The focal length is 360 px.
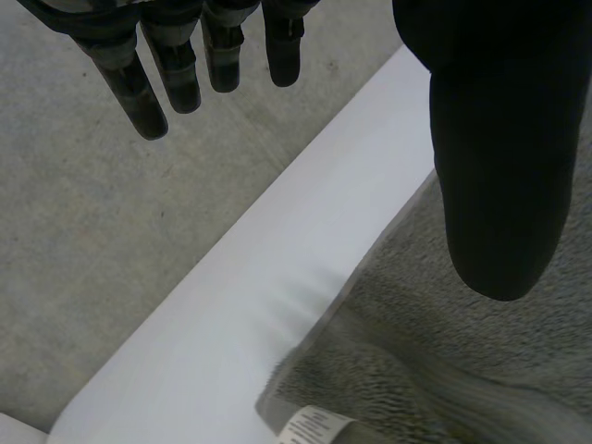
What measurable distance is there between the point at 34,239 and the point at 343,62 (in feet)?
1.997

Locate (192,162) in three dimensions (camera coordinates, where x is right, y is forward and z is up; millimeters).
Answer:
(-173, 602, 104)

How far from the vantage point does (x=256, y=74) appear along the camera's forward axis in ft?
2.077

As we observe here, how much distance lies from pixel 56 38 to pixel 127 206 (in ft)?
0.814

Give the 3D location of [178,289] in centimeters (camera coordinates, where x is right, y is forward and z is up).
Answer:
(-19.5, 59.8, -10.6)

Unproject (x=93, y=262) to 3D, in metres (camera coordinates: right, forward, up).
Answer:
(-0.311, 0.552, -0.057)

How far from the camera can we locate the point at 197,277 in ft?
1.925

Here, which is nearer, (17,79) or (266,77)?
(17,79)

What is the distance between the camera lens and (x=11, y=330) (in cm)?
51.5

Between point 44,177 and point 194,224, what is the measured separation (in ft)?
0.730

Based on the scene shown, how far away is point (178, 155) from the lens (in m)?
0.591

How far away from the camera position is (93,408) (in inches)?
19.58

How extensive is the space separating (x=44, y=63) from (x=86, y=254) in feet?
0.898

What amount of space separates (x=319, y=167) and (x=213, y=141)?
0.613 feet

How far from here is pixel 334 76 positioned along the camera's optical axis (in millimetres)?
704

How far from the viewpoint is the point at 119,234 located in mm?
564

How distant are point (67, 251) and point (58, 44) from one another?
0.954ft

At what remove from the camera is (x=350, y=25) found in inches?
27.81

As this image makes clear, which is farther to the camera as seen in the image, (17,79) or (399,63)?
(399,63)

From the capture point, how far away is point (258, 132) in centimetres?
64.8
